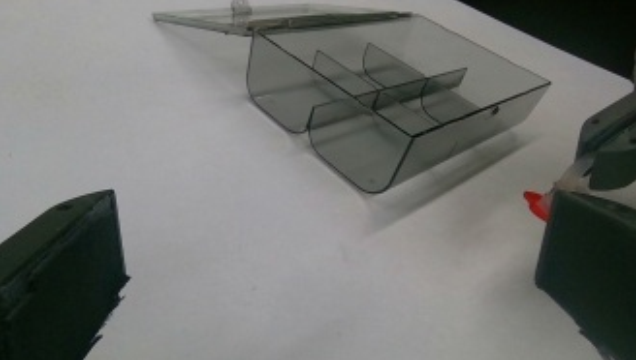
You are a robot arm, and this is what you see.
Which lies at a shorter distance from the camera: the surface at (x=476, y=275) or the surface at (x=12, y=184)?
surface at (x=12, y=184)
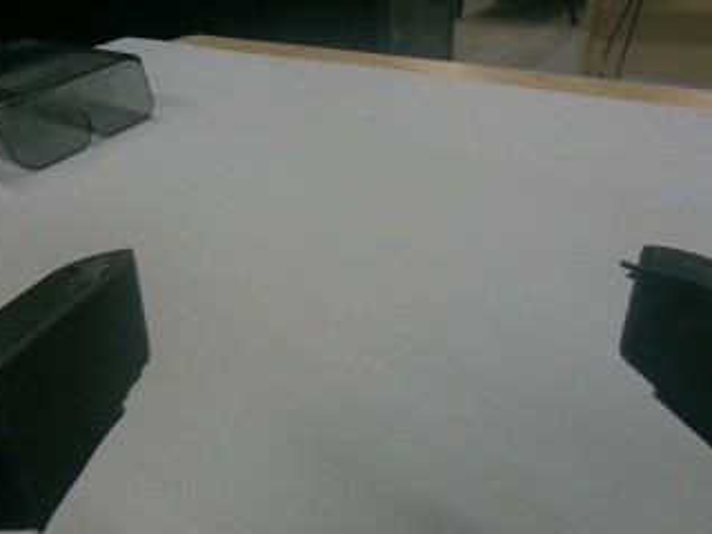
Which lies at a shorter distance from the camera: the surface at (x=421, y=241) or the surface at (x=281, y=472)?
surface at (x=281, y=472)
